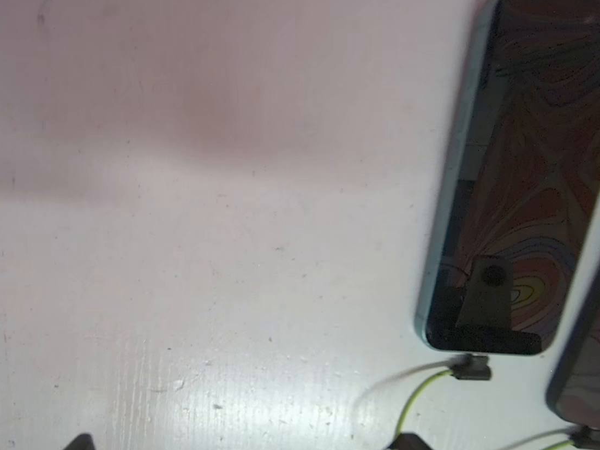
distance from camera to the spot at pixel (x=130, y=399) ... 15.6 centimeters
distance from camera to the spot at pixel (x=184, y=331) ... 15.7 centimeters
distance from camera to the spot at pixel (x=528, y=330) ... 19.7 centimeters
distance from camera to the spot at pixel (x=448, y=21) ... 16.8 centimeters
